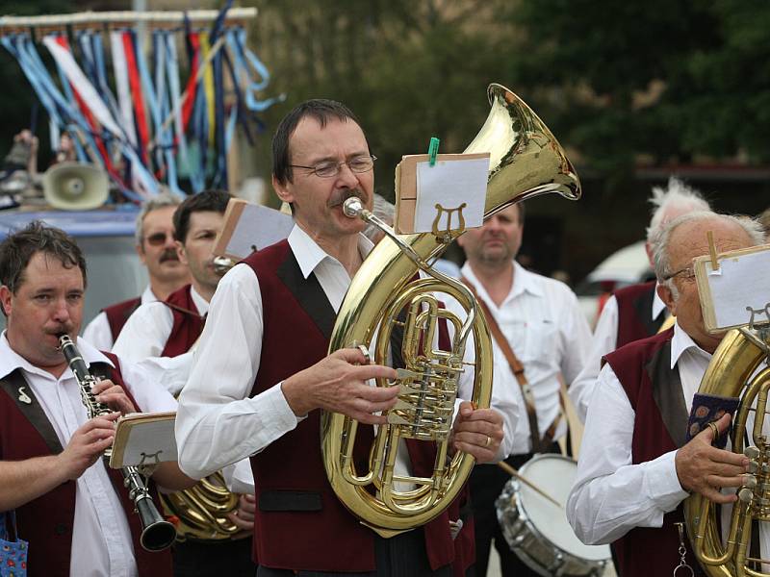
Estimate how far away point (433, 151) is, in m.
5.949
